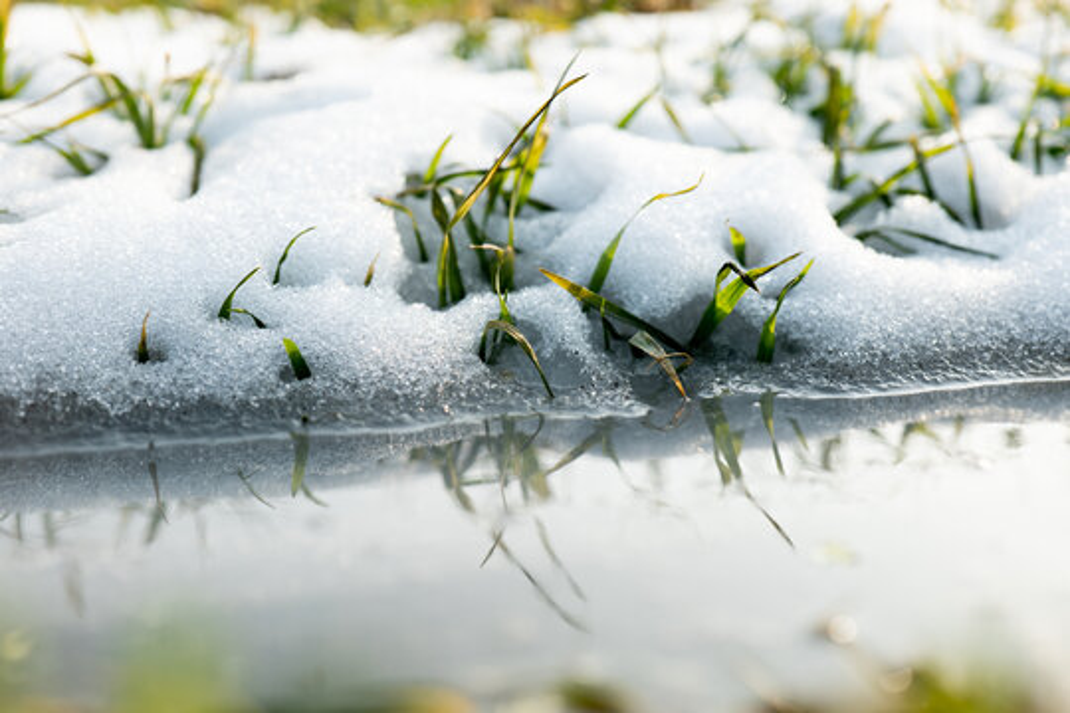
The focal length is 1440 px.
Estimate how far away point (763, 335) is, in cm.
50.6
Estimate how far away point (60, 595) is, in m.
0.371
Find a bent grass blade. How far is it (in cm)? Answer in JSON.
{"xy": [508, 151], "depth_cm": 49.4}
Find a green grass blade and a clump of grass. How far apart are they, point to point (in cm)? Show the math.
Green grass blade: at (534, 157), depth: about 56.7 cm
Clump of grass: at (468, 203), depth: about 50.7 cm
Offset in the image plane: about 3.3 cm
Depth offset = 56.7 - 50.7 = 6.0 cm
Distance = sqrt(offset in the image plane^2 + depth offset^2) = sqrt(3.3^2 + 6.0^2) = 6.8 cm
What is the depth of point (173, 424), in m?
0.464
